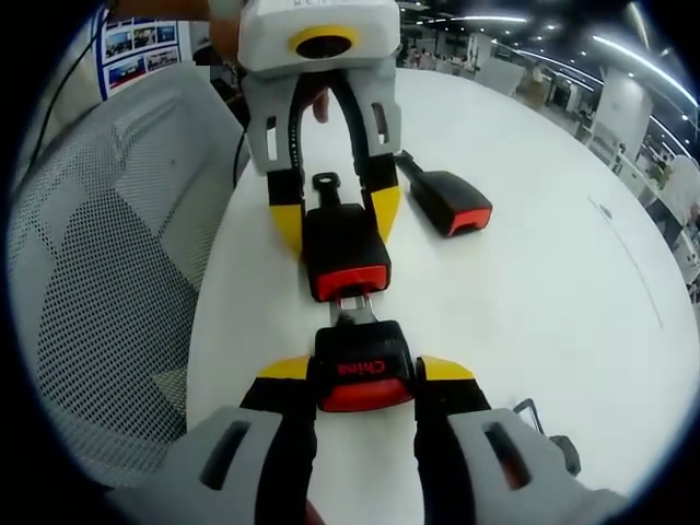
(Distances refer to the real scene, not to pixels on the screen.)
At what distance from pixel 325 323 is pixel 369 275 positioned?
0.043m

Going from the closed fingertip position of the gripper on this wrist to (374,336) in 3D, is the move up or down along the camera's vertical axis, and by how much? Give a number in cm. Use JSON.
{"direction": "up", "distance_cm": 2.2}

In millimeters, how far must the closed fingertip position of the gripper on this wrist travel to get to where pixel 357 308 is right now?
36

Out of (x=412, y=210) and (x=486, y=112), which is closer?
(x=412, y=210)

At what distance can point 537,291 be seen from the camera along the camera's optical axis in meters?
0.161

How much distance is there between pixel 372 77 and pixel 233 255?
0.172m

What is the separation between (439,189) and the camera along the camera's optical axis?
0.183 metres

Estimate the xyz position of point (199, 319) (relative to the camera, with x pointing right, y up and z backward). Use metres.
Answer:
(-0.118, -0.044, -0.142)

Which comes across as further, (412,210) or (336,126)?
(336,126)

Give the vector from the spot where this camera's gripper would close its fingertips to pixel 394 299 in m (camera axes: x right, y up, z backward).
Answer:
(0.022, 0.036, -0.033)

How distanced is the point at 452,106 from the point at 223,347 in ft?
1.981

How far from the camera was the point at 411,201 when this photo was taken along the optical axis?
219 mm

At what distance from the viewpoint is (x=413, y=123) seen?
338 mm

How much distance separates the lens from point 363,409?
10.3cm

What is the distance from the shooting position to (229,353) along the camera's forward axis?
12.9 centimetres

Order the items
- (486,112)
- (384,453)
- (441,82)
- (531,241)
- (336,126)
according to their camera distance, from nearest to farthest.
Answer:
1. (384,453)
2. (531,241)
3. (336,126)
4. (486,112)
5. (441,82)

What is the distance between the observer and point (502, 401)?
0.109m

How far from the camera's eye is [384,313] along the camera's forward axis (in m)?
0.151

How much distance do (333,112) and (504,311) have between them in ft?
1.398

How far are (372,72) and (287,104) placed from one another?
54 millimetres

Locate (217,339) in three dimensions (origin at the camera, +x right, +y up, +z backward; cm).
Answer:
(-9.7, -5.4, -13.4)

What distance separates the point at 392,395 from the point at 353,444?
39 millimetres

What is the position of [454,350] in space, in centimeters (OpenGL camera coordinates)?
(6.4, -5.8, -13.4)

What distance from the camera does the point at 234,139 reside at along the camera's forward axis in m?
0.263

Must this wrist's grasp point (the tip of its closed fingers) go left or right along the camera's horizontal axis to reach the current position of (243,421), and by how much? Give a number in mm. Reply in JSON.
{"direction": "left", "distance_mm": 39}

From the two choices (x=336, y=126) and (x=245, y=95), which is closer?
(x=245, y=95)

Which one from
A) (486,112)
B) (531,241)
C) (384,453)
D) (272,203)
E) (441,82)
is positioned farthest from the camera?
(441,82)
